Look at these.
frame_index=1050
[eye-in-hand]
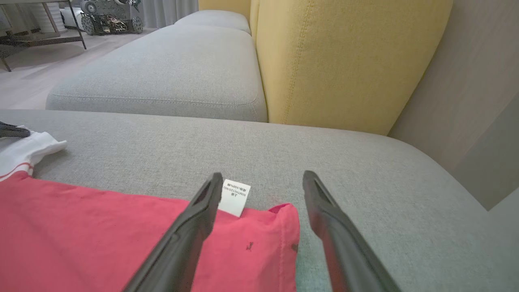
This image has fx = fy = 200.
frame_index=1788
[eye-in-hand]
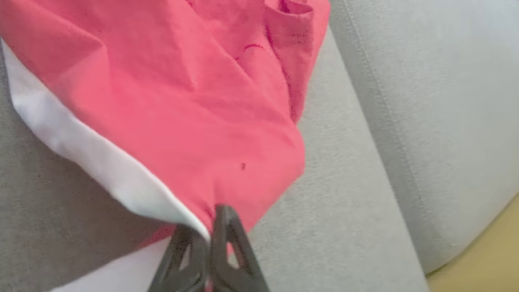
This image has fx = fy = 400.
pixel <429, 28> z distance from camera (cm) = 69.8
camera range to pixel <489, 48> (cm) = 93.2
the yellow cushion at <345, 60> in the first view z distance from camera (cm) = 38.3
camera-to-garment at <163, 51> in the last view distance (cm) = 20.1
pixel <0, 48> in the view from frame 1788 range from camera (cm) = 18.8
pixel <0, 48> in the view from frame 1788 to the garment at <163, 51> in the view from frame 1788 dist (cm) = 8.2
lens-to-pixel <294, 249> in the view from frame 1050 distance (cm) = 15.3
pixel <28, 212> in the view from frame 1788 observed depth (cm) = 17.1
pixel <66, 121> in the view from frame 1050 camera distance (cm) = 29.8
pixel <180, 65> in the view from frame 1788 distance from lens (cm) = 20.0
